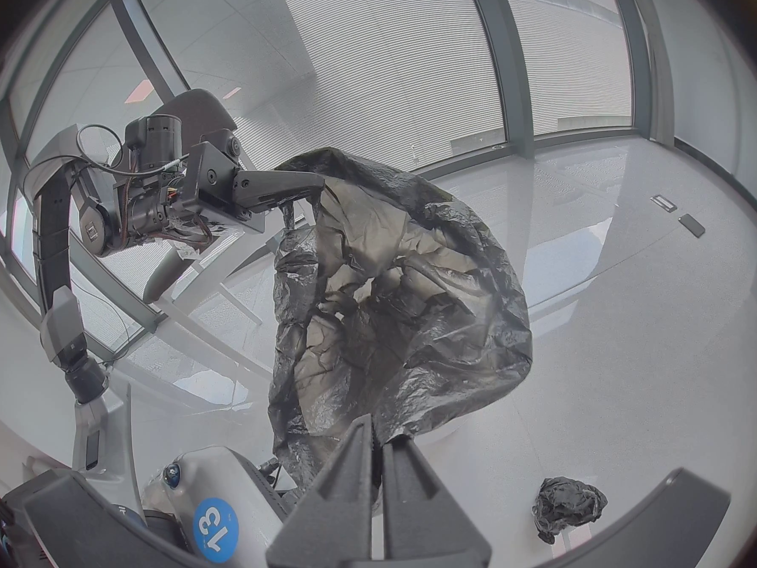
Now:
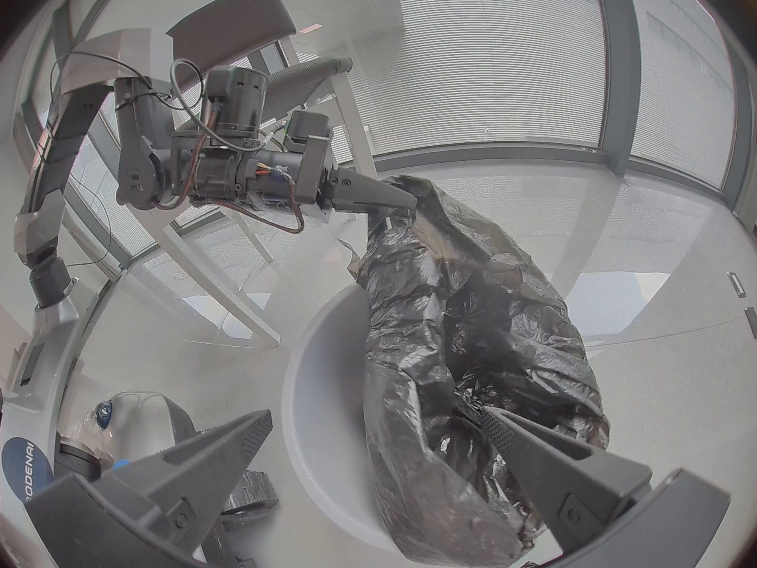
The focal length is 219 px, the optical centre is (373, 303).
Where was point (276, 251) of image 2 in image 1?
[262, 313]
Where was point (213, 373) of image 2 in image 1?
[241, 427]
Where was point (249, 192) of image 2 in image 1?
moved
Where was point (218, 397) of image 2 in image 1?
[253, 445]
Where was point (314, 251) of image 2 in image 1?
hidden
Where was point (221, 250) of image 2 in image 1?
[210, 323]
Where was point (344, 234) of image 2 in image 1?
hidden
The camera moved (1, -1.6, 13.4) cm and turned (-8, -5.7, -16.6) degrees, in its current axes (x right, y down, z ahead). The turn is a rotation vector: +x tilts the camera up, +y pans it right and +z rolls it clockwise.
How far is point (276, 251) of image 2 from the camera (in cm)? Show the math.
In image 1: (262, 313)
Lens distortion: small
With the camera's turn undone = (262, 313) rotated by (8, 5.7, 16.6) degrees = (293, 255)
Parallax in x = 293 − 276 = 17 px
Pixels from centre = 293 − 373 = -80 px
Depth = (focal length × move right − pixels from centre × move ahead) ÷ parallax = (219 × 1 − (-80) × 13.4) ÷ 17 = (219 − (-1072)) ÷ 17 = 1291 ÷ 17 = 75.9 cm
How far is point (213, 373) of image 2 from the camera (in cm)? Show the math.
In image 1: (241, 427)
Lens distortion: too large to triangulate
Depth ≈ 50.5 cm
